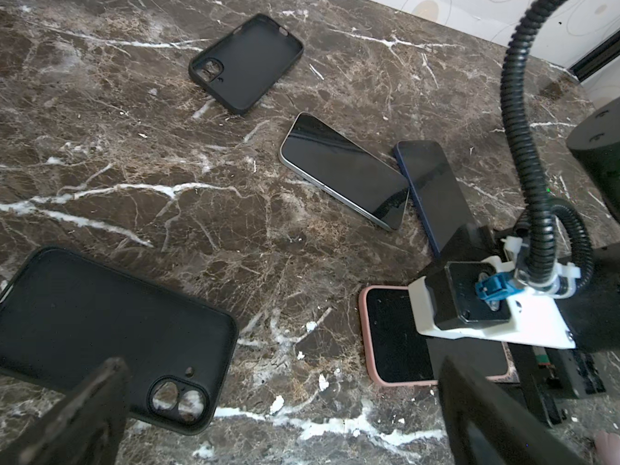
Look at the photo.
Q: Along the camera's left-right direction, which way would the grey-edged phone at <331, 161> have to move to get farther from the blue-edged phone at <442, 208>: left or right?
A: left
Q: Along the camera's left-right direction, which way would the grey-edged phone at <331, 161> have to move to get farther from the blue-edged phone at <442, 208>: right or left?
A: left
